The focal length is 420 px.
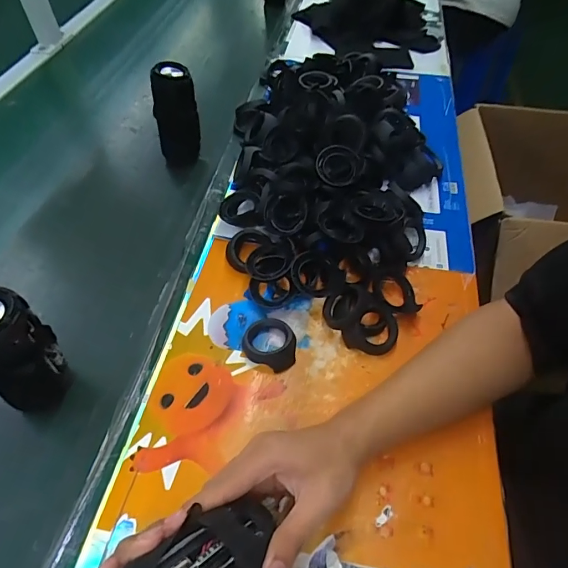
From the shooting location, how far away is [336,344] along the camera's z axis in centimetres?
50.6

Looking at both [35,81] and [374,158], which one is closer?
[374,158]

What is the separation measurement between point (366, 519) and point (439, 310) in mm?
265

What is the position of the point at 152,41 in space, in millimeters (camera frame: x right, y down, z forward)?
(-335, -621, 1077)

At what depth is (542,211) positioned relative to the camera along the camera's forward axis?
110.2 cm

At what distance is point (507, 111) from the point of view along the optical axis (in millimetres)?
937

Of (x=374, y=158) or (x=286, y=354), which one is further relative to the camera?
(x=374, y=158)

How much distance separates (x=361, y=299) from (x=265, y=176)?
227mm

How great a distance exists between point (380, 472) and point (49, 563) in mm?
307

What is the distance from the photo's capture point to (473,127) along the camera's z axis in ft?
3.140

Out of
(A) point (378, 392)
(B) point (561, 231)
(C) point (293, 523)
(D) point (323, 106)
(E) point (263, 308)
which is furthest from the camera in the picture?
(B) point (561, 231)

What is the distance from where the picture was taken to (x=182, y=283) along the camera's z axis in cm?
56.0

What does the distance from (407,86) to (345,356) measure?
24.71 inches

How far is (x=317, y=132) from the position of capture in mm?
609

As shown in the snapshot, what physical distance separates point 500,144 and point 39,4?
1118mm

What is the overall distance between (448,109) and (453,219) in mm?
290

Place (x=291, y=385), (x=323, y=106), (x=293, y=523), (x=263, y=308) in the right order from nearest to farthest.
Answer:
(x=293, y=523)
(x=291, y=385)
(x=263, y=308)
(x=323, y=106)

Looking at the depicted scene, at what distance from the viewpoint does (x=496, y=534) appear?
1.251 feet

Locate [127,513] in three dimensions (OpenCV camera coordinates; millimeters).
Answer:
(-143, 211, 393)

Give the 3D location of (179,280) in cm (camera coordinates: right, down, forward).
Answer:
(-13.8, -0.5, 56.0)

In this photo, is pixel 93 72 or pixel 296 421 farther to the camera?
pixel 93 72

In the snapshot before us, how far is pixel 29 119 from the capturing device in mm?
1123

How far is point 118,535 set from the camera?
0.383 m
